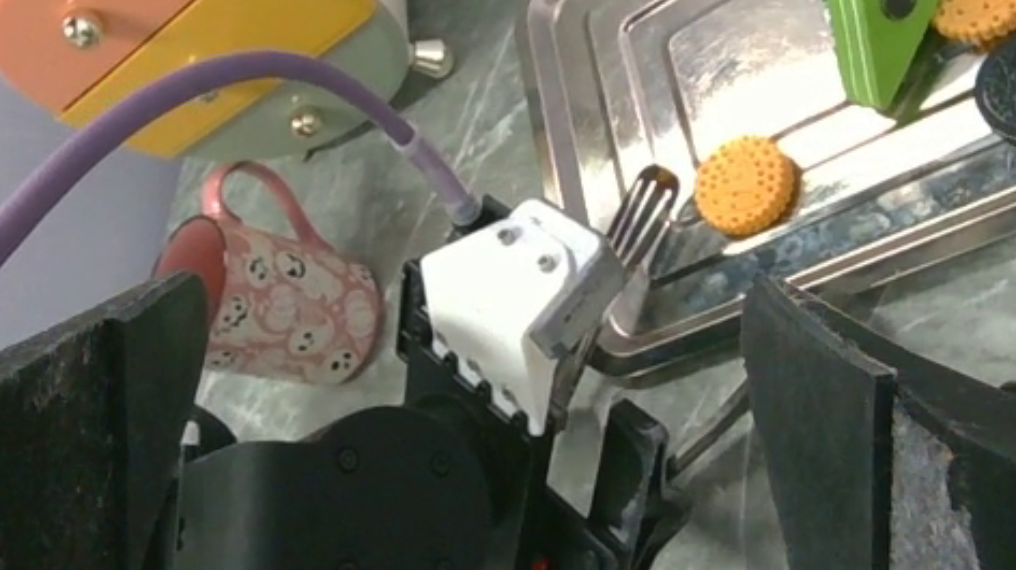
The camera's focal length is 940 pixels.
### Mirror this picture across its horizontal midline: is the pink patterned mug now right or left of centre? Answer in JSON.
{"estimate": "left"}

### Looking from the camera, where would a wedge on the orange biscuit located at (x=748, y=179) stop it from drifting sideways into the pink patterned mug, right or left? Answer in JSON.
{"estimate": "left"}

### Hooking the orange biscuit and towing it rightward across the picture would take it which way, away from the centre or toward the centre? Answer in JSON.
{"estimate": "away from the centre"}

